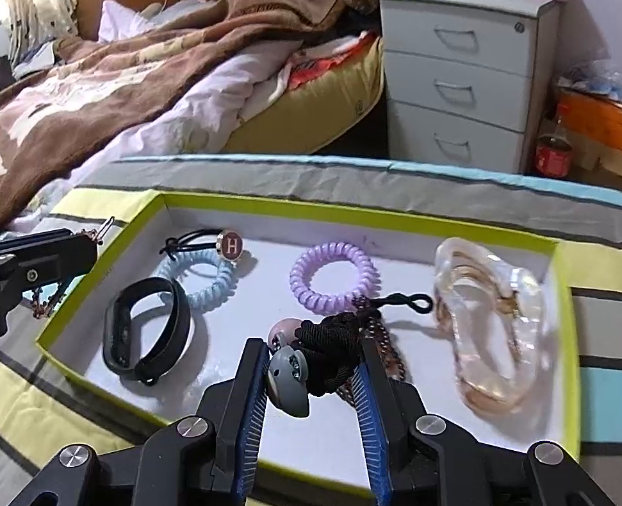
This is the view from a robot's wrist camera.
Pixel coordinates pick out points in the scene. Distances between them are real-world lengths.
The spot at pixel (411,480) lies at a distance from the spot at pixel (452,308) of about 0.118 m.
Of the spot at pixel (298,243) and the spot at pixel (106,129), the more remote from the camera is the spot at pixel (106,129).
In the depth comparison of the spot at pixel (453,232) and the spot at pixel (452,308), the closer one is the spot at pixel (452,308).
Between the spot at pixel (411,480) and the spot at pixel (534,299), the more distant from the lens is the spot at pixel (534,299).
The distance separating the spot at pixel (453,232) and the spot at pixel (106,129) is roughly 0.657 m.
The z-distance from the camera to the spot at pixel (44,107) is 0.805 m.
